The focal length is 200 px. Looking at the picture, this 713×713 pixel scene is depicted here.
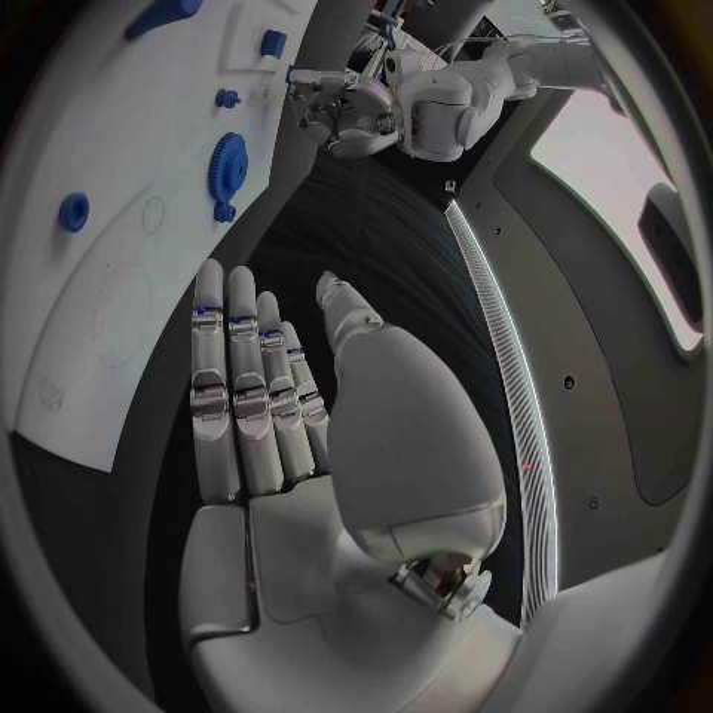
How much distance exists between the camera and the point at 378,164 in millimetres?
1952

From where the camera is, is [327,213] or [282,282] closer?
[282,282]

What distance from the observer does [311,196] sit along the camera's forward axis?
0.947m

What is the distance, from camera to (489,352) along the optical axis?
1.289 meters

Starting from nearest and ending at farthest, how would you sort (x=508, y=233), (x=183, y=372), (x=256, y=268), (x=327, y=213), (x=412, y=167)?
(x=183, y=372)
(x=256, y=268)
(x=327, y=213)
(x=508, y=233)
(x=412, y=167)

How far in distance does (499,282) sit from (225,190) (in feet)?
6.431

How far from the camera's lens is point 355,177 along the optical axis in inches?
54.26

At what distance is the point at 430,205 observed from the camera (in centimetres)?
216.8

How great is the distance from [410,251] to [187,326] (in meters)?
1.304

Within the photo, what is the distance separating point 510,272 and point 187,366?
2.028 meters

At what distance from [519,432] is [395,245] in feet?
4.175

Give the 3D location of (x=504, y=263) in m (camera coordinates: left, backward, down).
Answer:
(-1.365, -1.400, -0.661)

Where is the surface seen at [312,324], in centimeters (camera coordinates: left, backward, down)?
(12.1, -62.8, -8.1)

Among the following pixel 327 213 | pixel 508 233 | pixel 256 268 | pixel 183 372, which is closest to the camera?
pixel 183 372

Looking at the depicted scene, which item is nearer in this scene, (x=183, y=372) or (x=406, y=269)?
(x=183, y=372)

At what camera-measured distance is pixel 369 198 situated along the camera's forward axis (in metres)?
1.293

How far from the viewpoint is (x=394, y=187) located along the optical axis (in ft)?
5.741

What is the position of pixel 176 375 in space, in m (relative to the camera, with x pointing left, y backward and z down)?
(0.221, -0.196, 0.019)

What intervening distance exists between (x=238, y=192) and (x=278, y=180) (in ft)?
0.614

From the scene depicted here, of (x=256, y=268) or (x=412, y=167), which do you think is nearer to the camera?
(x=256, y=268)

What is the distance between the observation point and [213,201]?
0.158m

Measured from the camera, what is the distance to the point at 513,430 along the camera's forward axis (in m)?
1.041

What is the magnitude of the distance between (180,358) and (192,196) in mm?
158
